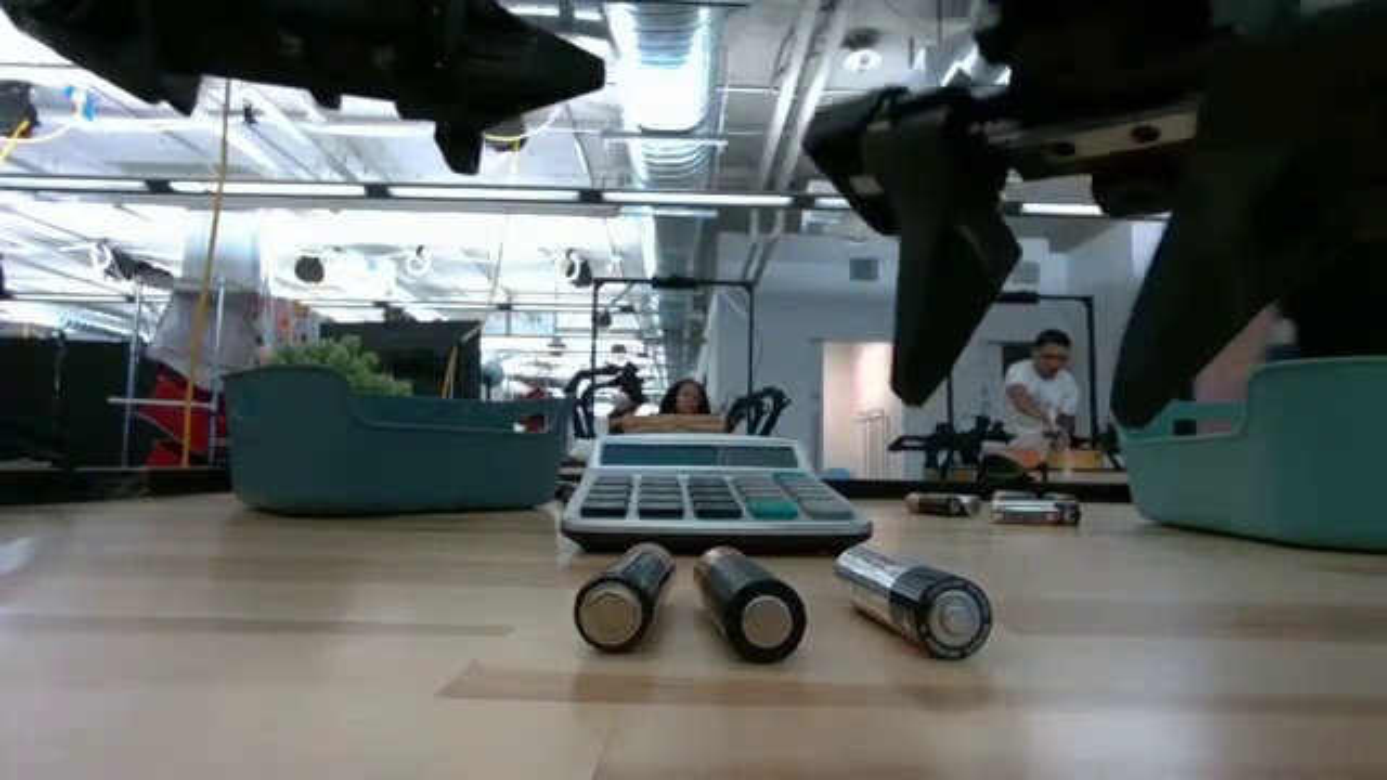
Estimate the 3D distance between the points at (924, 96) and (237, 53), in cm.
31.9
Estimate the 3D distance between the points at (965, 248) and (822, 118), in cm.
6.7
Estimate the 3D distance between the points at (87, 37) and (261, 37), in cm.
8.6
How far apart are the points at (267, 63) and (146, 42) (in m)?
0.05
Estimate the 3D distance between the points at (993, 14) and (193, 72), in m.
0.37
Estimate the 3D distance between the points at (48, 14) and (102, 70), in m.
0.03
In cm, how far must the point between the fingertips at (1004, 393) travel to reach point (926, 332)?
2.9
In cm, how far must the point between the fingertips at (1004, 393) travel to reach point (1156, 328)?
3.5
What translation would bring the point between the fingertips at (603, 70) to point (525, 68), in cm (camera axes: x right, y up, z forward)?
-3.5, -0.9, -2.2
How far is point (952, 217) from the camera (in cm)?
19.9
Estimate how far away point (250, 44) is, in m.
0.33
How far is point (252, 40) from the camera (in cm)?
33.0
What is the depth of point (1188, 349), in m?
0.14
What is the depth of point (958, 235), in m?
0.20
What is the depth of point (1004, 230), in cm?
21.8
